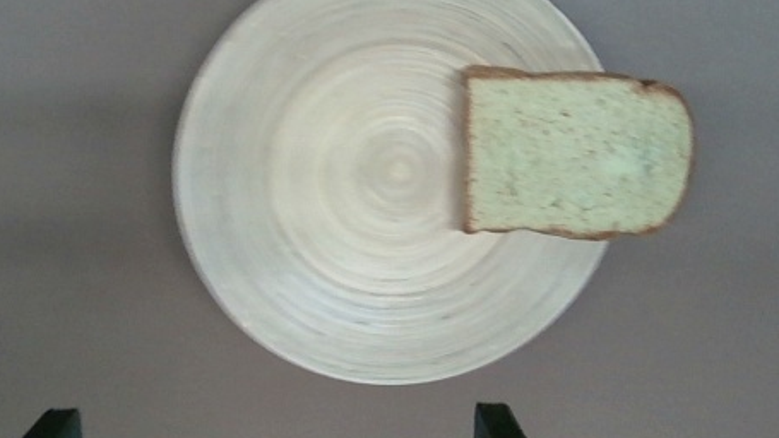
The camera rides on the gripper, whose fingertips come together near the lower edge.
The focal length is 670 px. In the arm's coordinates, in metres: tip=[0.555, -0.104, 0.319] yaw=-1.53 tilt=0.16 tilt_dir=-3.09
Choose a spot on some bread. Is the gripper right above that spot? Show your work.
Bread: at (576, 153)
Where the gripper would land: (308, 148)
Offset right in the picture ≈ 0.174 m
Offset up in the picture ≈ 0.003 m
Picture right, in the arm's axes = (cos(yaw), sin(yaw)) = (cos(-1.53), sin(-1.53)) = (0.041, -0.999)
Picture up, in the arm's axes = (-sin(yaw), cos(yaw)) = (0.999, 0.041)
Move = offset right × picture right + offset up × picture up = 0.174 × (0.041, -0.999) + 0.003 × (0.999, 0.041) = (0.010, -0.174) m
Target = tip + move = (0.555, -0.104) + (0.010, -0.174) = (0.565, -0.278) m
Length of the move = √(0.010² + (-0.174)²) = 0.174 m
Lined up (within 0.02 m)? 0.174 ≥ 0.02, so no
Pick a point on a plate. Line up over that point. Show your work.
Plate: at (321, 142)
Where the gripper would land: (308, 148)
Offset right in the picture ≈ 0.009 m
Offset up in the picture ≈ 0.004 m
Picture right, in the arm's axes = (cos(yaw), sin(yaw)) = (cos(-1.53), sin(-1.53)) = (0.041, -0.999)
Picture up, in the arm's axes = (-sin(yaw), cos(yaw)) = (0.999, 0.041)
Move = offset right × picture right + offset up × picture up = 0.009 × (0.041, -0.999) + 0.004 × (0.999, 0.041) = (0.004, -0.009) m
Target = tip + move = (0.555, -0.104) + (0.004, -0.009) = (0.559, -0.113) m
Length of the move = √(0.004² + (-0.009)²) = 0.010 m
Lined up before the move (within 0.02 m)? 0.010 < 0.02, so yes
